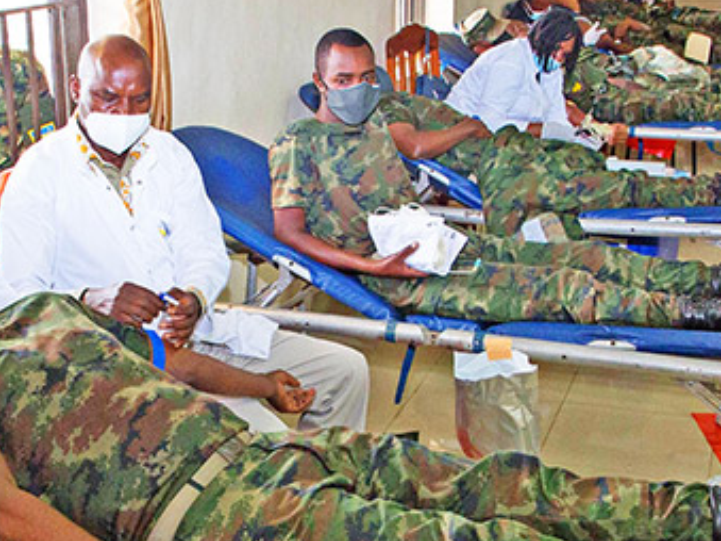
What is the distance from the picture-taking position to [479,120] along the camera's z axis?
15.3 ft

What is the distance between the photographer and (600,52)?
6.88 m

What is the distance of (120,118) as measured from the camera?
9.03ft

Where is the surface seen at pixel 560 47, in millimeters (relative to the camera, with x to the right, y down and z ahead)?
(806, -898, 5169)

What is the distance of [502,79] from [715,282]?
2.06 m

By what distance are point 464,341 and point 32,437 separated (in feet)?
3.97

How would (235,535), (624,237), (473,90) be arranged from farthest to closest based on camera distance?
(473,90) > (624,237) > (235,535)

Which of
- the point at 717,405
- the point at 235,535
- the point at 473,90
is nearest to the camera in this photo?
the point at 235,535

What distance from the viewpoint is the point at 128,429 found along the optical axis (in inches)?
77.1

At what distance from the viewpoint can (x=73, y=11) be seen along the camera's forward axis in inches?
145

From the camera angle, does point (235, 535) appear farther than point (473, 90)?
No

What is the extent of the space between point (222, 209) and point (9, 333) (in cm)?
146

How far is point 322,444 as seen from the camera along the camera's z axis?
6.74ft

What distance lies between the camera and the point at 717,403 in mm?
3104

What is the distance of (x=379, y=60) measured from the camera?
20.2 ft

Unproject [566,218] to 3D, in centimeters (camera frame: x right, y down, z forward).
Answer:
(67, -17, 410)

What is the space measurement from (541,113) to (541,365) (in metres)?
1.28

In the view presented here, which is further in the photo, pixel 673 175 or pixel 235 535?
pixel 673 175

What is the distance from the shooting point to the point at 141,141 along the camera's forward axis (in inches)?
115

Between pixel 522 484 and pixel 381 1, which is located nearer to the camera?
pixel 522 484

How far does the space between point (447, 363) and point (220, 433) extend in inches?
93.2

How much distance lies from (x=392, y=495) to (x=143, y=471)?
410mm

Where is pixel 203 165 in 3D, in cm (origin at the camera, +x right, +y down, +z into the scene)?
(-47, -31, 367)
